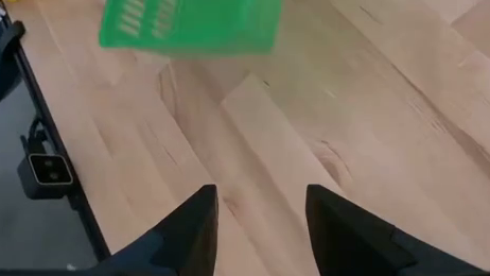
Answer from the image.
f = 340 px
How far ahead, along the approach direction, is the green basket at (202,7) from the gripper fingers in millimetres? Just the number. 199
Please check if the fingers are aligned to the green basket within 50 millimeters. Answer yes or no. no
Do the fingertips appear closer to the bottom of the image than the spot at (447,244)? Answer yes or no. no
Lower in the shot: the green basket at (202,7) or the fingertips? the fingertips
